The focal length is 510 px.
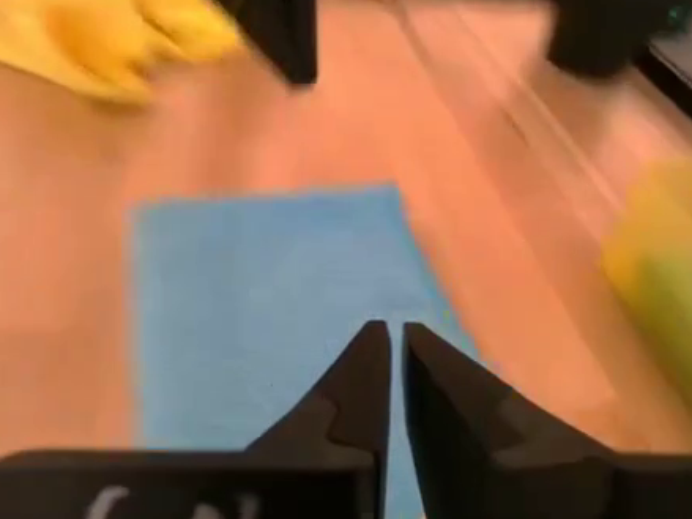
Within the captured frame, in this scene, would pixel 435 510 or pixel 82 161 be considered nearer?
pixel 435 510

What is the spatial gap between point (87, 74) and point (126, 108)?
0.029 m

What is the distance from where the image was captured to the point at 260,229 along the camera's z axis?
28.0cm

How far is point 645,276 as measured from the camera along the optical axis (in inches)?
10.86

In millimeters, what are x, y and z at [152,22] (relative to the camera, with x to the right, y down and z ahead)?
(-139, -170, 367)

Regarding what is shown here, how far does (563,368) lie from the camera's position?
0.255 metres

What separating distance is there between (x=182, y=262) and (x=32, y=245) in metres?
0.073

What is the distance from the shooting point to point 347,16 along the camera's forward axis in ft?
1.584

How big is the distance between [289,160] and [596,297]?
203 mm

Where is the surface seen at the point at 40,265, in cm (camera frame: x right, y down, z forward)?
(-14.6, 0.3, 24.3)

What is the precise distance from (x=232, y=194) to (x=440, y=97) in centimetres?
20.6

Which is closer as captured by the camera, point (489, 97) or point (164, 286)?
point (164, 286)

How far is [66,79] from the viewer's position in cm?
32.0

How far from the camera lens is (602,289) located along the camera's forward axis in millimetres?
298

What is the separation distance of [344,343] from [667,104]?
16.66 inches

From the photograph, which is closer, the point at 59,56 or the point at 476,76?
the point at 59,56

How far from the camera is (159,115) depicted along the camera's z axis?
0.335 meters

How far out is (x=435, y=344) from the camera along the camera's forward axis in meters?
0.093

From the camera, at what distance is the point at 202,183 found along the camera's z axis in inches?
11.80

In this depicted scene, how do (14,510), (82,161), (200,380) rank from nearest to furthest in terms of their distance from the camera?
1. (14,510)
2. (200,380)
3. (82,161)

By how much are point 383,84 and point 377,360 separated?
1.187 ft

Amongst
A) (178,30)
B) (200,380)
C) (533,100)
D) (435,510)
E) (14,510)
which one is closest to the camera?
(14,510)

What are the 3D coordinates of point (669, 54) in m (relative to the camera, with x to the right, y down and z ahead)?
(0.325, -0.206, 0.508)
